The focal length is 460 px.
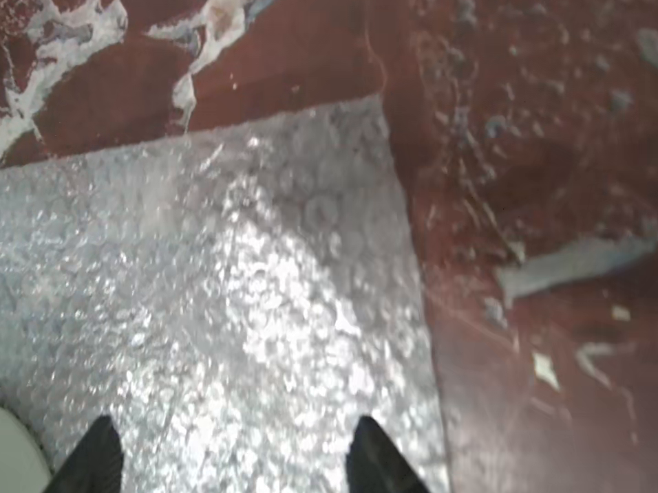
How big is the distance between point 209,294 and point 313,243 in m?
0.043

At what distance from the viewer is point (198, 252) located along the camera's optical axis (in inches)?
6.30

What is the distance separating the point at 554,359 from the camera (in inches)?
5.47

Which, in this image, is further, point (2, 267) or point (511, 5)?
point (2, 267)

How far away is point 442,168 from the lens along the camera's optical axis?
0.134m

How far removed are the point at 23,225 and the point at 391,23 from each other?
16.7 cm

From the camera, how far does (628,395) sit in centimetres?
13.7

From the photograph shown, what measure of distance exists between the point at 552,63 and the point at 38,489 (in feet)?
0.791

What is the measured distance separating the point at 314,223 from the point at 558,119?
68 mm

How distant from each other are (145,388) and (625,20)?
0.600 ft

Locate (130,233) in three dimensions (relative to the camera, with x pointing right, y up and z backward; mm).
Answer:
(-76, 4, -166)

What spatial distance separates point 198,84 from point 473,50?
0.272 ft

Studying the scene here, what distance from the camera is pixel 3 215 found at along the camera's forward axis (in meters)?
0.183

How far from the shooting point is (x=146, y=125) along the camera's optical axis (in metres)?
0.154

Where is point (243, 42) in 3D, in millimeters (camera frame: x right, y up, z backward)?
(-27, 61, -139)

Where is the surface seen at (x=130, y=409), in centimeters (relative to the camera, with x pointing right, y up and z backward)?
(-8.1, -6.1, -18.4)

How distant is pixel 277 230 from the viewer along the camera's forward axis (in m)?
0.151

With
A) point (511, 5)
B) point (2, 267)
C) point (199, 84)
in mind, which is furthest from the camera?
point (2, 267)

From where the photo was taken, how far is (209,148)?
150mm

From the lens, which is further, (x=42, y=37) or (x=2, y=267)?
(x=2, y=267)

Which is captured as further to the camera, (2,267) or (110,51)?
(2,267)

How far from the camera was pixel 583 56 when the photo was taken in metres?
0.121

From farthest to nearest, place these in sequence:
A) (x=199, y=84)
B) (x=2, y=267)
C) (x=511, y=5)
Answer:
1. (x=2, y=267)
2. (x=199, y=84)
3. (x=511, y=5)
